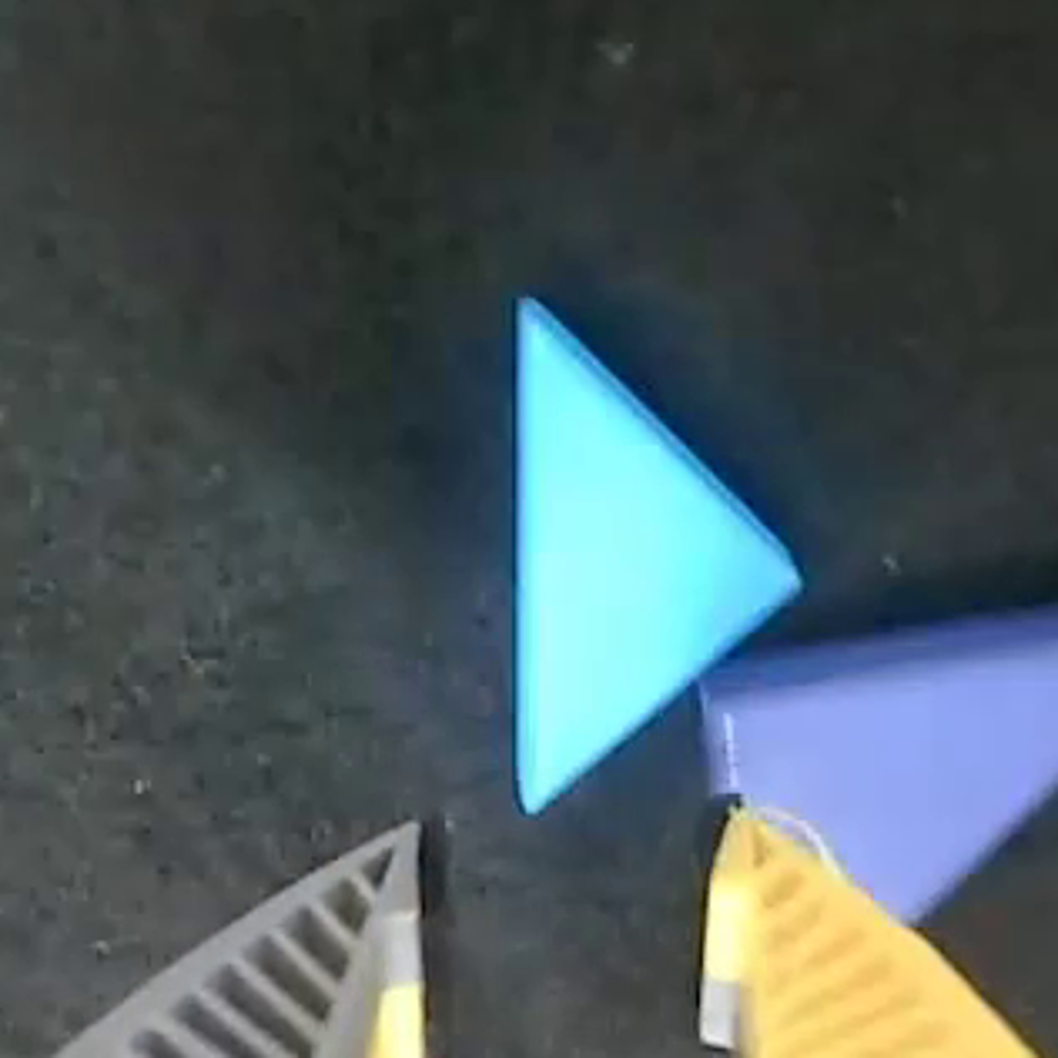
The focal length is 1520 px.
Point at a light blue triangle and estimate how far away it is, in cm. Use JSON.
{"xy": [621, 560], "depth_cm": 13.4}
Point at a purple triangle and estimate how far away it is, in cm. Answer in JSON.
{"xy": [955, 734], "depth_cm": 14.4}
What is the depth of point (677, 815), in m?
0.159
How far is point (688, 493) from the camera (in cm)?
13.2
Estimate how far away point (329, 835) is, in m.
0.157
